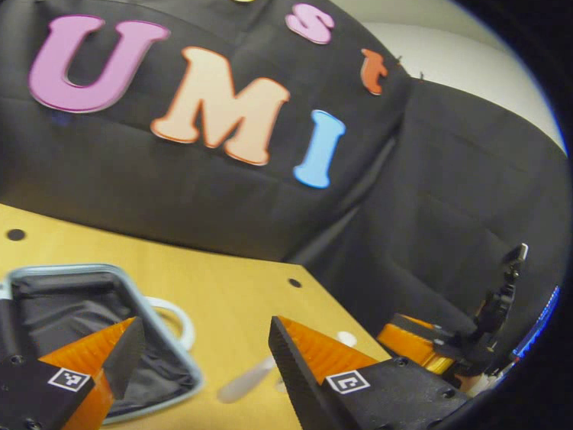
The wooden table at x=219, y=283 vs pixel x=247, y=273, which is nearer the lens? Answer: the wooden table at x=219, y=283
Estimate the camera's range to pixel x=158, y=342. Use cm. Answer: 29.5 cm
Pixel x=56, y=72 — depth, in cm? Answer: 26.7 cm
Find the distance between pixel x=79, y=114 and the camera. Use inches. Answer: 14.1 in
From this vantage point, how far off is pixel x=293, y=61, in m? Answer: 0.624 m
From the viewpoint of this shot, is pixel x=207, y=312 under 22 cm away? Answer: no
